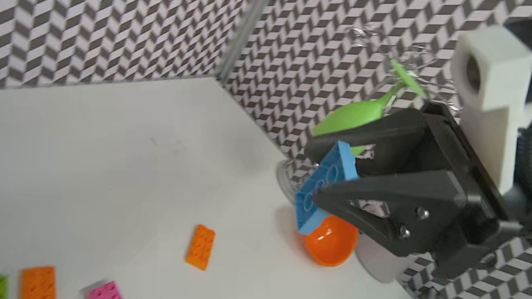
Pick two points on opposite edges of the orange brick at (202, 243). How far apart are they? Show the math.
Actual size: about 5.8 cm
Opposite edges: (195, 265), (208, 228)
Size in the image = sqrt((208 - 195)^2 + (265 - 228)^2) = 39 px
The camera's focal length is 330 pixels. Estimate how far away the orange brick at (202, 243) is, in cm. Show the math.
Distance from the camera = focal length * actual size / size in the image = 330 * 5.8 / 39 = 49.1 cm
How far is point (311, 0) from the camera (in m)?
0.793
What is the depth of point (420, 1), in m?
0.672
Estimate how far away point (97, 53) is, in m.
0.665
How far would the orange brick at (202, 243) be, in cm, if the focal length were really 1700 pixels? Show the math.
Distance from the camera = focal length * actual size / size in the image = 1700 * 5.8 / 39 = 252.8 cm
